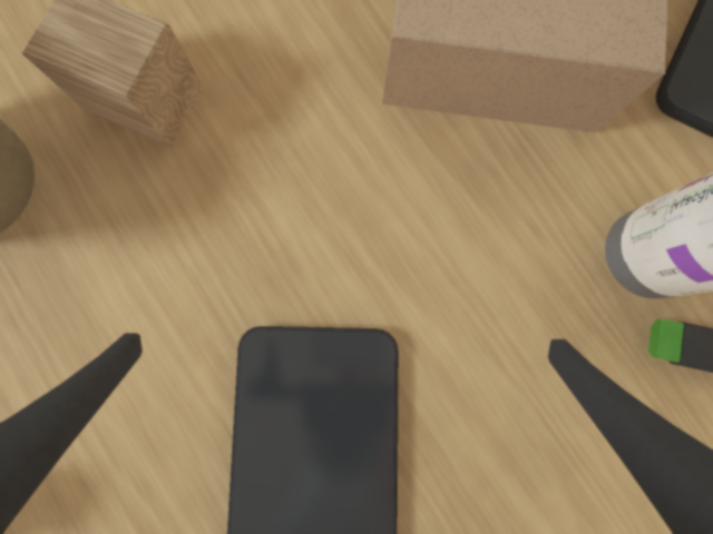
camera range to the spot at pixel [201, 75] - 25.5 cm
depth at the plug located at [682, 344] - 22.8 cm
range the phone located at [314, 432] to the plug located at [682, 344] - 17.4 cm
